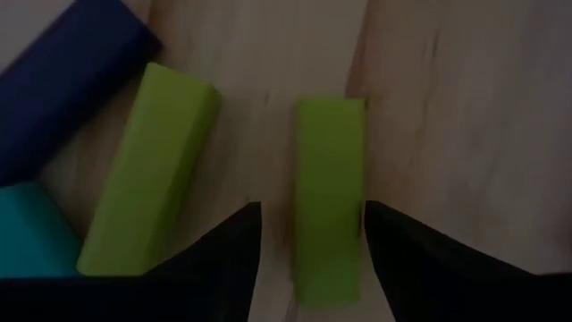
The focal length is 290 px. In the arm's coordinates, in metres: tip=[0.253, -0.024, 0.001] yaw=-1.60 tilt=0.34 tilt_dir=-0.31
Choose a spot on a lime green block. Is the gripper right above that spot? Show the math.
Lime green block: pixel (330, 179)
Where the gripper would land: (314, 214)
Offset right in the picture: about 0.004 m
Offset up in the picture: about 0.014 m
Picture right, in the arm's axes = (cos(yaw), sin(yaw)) = (cos(-1.60), sin(-1.60)) = (-0.029, -1.000)
Picture up, in the arm's axes = (-sin(yaw), cos(yaw)) = (1.000, -0.029)
Move = offset right * picture right + offset up * picture up = 0.004 * (-0.029, -1.000) + 0.014 * (1.000, -0.029) = (0.014, -0.004) m
Target = tip + move = (0.253, -0.024) + (0.014, -0.004) = (0.267, -0.028) m
Distance to move = sqrt(0.014^2 + (-0.004)^2) = 0.015 m
Lined up (within 0.02 m)? 0.015 < 0.02, so yes
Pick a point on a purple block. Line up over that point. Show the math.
Purple block: pixel (62, 80)
Where the gripper would land: (314, 214)
Offset right in the picture: about -0.085 m
Offset up in the picture: about 0.048 m
Picture right, in the arm's axes = (cos(yaw), sin(yaw)) = (cos(-1.60), sin(-1.60)) = (-0.029, -1.000)
Picture up, in the arm's axes = (-sin(yaw), cos(yaw)) = (1.000, -0.029)
Move = offset right * picture right + offset up * picture up = -0.085 * (-0.029, -1.000) + 0.048 * (1.000, -0.029) = (0.050, 0.084) m
Target = tip + move = (0.253, -0.024) + (0.050, 0.084) = (0.303, 0.060) m
Distance to move = sqrt(0.050^2 + 0.084^2) = 0.098 m
Lined up to begin with (within 0.02 m)? 0.098 >= 0.02, so no
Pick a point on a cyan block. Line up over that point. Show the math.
Cyan block: pixel (26, 233)
Where the gripper would land: (314, 214)
Offset right in the picture: about -0.099 m
Offset up in the picture: about -0.004 m
Picture right, in the arm's axes = (cos(yaw), sin(yaw)) = (cos(-1.60), sin(-1.60)) = (-0.029, -1.000)
Picture up, in the arm's axes = (-sin(yaw), cos(yaw)) = (1.000, -0.029)
Move = offset right * picture right + offset up * picture up = -0.099 * (-0.029, -1.000) + (-0.004) * (1.000, -0.029) = (-0.001, 0.099) m
Target = tip + move = (0.253, -0.024) + (-0.001, 0.099) = (0.252, 0.075) m
Distance to move = sqrt((-0.001)^2 + 0.099^2) = 0.099 m
Lined up to begin with (within 0.02 m)? 0.099 >= 0.02, so no
